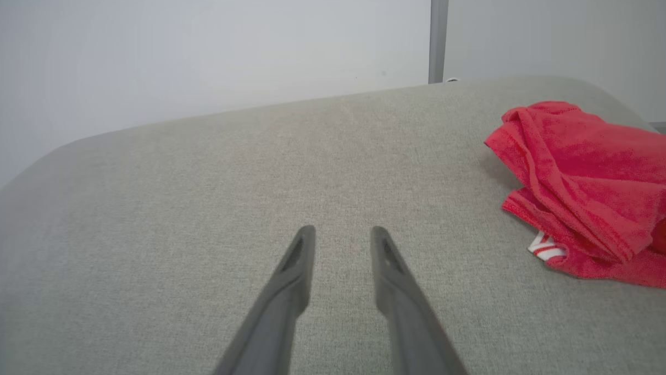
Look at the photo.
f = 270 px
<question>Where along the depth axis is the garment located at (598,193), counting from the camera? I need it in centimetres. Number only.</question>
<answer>17.8</answer>
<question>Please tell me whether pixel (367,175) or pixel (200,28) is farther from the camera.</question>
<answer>pixel (200,28)</answer>
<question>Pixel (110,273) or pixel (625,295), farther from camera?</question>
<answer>pixel (110,273)</answer>
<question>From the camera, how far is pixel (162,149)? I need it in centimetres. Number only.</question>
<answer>42.2</answer>
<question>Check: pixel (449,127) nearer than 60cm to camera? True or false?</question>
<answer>true</answer>
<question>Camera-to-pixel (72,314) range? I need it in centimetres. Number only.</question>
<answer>24.9</answer>
